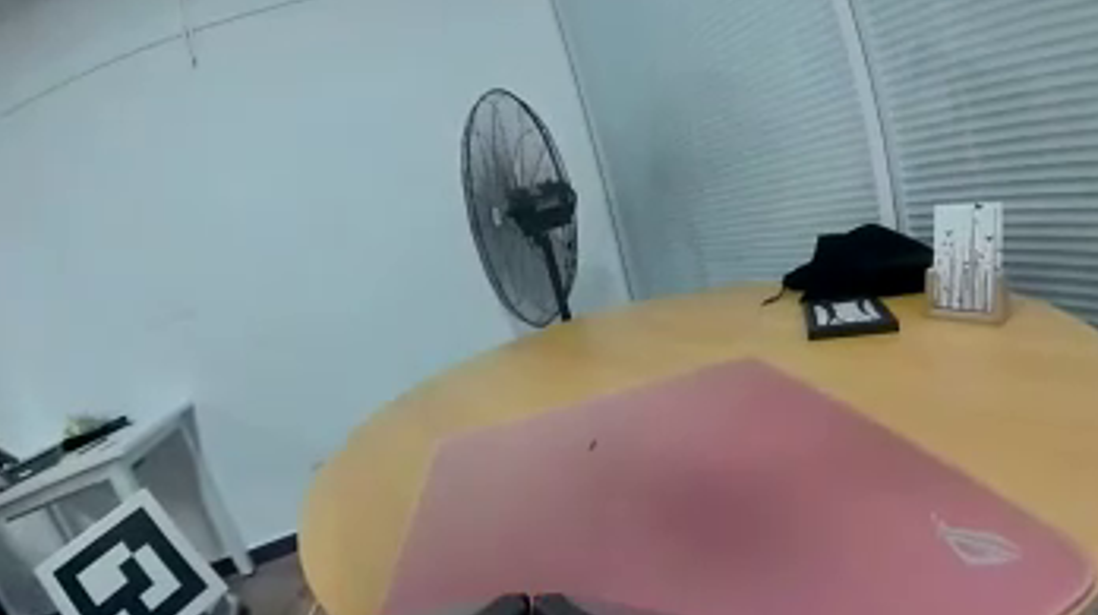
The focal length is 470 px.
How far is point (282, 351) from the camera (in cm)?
155.7
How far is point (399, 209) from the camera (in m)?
1.626
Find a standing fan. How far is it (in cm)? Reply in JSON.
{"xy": [528, 225], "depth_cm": 145.8}
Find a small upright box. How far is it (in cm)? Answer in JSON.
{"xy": [973, 260], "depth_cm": 44.5}
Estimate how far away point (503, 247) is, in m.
1.532
